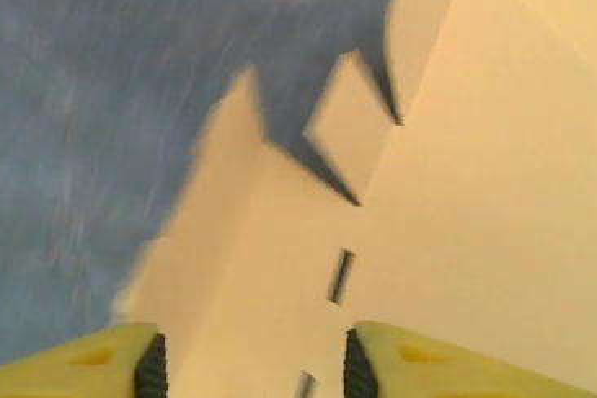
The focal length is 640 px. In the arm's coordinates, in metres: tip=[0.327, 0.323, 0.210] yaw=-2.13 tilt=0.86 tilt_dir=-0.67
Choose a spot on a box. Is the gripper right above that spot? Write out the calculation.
Box: pixel (509, 183)
Going straight down, the gripper lands at: (198, 368)
Offset right in the picture ≈ 0.149 m
Offset up in the picture ≈ 0.084 m
Picture right, in the arm's axes = (cos(yaw), sin(yaw)) = (cos(-2.13), sin(-2.13)) = (-0.531, -0.848)
Picture up, in the arm's axes = (-sin(yaw), cos(yaw)) = (0.848, -0.531)
Move = offset right × picture right + offset up × picture up = 0.149 × (-0.531, -0.848) + 0.084 × (0.848, -0.531) = (-0.008, -0.171) m
Goal = tip + move = (0.327, 0.323) + (-0.008, -0.171) = (0.319, 0.152) m
Length of the move = √((-0.008)² + (-0.171)²) = 0.171 m
Lined up (within 0.02 m)? 0.171 ≥ 0.02, so no
